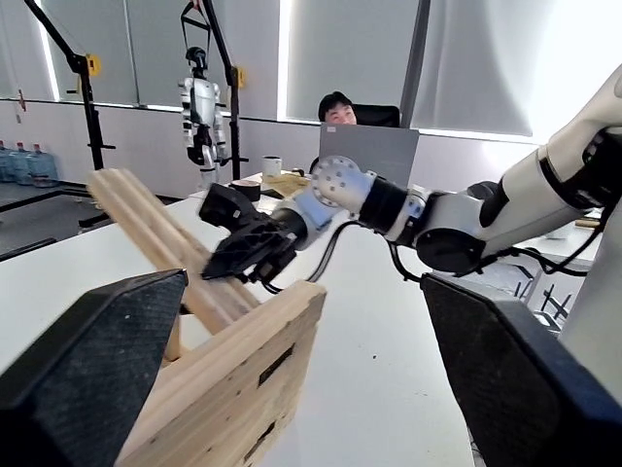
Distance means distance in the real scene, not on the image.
The segment joining pixel (391, 374) and pixel (21, 330) has a length of 420 millimetres.
Between pixel (391, 374) and pixel (211, 364), the greater distance from the camera belongs to pixel (391, 374).
Pixel (227, 190) sits 289 millimetres from the camera.
The camera is separated from pixel (201, 451) by 146 millimetres.
